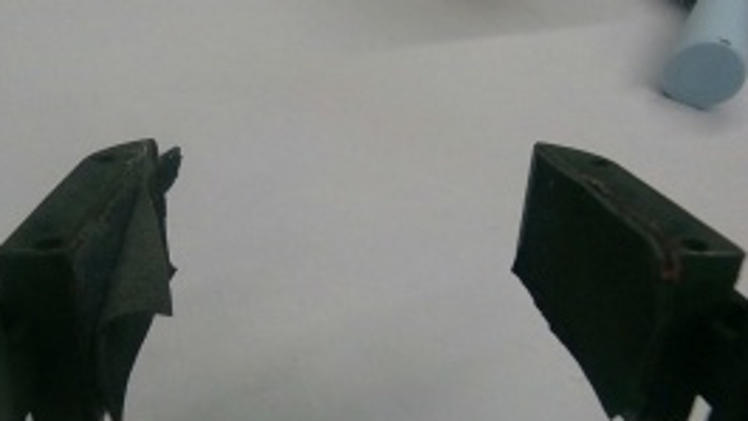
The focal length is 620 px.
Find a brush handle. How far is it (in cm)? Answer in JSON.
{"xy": [707, 63], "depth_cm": 25.4}
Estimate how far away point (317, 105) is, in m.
0.23
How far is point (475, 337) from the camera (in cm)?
16.4
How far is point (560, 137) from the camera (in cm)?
23.7
